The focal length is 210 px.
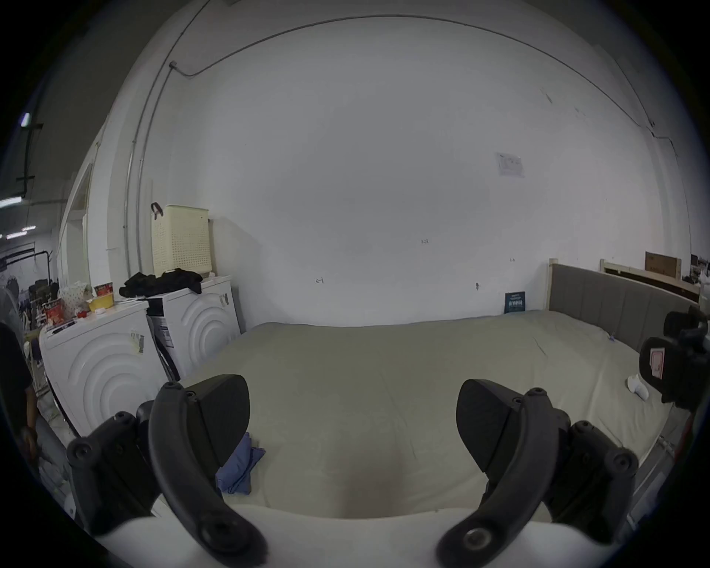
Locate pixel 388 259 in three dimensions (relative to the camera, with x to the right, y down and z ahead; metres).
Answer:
(0.191, -0.146, 1.200)

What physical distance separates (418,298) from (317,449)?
99.7 centimetres

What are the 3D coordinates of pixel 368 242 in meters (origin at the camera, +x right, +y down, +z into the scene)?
(0.073, -0.248, 1.196)

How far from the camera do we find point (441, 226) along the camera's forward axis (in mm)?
1131

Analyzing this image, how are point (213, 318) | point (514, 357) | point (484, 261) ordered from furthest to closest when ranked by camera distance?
point (484, 261)
point (213, 318)
point (514, 357)

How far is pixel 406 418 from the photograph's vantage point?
47.4 cm

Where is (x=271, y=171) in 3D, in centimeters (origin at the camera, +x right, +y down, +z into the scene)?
(-54.7, -74.7, 117.6)

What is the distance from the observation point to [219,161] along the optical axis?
3.913ft

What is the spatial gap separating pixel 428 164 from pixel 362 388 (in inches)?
47.90

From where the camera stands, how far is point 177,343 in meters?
0.730

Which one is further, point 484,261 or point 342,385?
point 484,261

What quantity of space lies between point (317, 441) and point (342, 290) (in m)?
0.916

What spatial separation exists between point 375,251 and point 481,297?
735mm

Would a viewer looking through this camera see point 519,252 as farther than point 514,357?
Yes

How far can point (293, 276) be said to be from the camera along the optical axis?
4.217ft

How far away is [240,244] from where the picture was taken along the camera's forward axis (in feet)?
4.239

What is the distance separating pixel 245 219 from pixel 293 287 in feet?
1.900

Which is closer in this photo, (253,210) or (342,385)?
(342,385)

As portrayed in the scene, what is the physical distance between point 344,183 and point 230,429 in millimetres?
1269

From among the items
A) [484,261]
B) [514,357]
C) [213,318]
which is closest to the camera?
[514,357]

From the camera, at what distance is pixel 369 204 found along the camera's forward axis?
3.794 ft

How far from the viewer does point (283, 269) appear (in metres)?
1.285

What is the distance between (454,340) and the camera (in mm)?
882
